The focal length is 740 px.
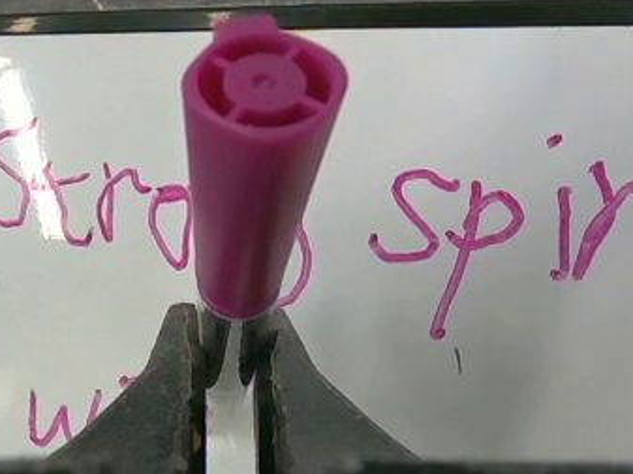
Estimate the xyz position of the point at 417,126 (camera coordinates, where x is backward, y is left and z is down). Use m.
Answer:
(-0.174, -0.023, -0.026)

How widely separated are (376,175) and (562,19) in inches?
2.06

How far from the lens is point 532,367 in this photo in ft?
0.590

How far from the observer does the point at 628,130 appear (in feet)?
0.538

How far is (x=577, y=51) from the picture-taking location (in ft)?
0.534

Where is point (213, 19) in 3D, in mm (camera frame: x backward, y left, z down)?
(-180, 26, -54)

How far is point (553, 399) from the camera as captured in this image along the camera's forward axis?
180mm

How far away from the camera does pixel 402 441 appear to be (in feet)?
0.631

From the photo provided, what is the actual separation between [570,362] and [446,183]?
5.1 cm

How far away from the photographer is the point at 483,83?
0.169 metres

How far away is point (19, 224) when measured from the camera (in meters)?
0.207

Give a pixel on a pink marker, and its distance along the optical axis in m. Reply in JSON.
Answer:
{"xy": [256, 172], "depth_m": 0.062}

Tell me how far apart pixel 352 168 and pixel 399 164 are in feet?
0.037

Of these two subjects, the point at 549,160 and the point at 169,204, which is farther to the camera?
the point at 169,204

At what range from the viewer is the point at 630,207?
0.549 feet

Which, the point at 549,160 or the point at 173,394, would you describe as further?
the point at 549,160

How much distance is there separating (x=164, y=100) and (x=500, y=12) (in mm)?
84

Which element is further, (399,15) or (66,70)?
(66,70)
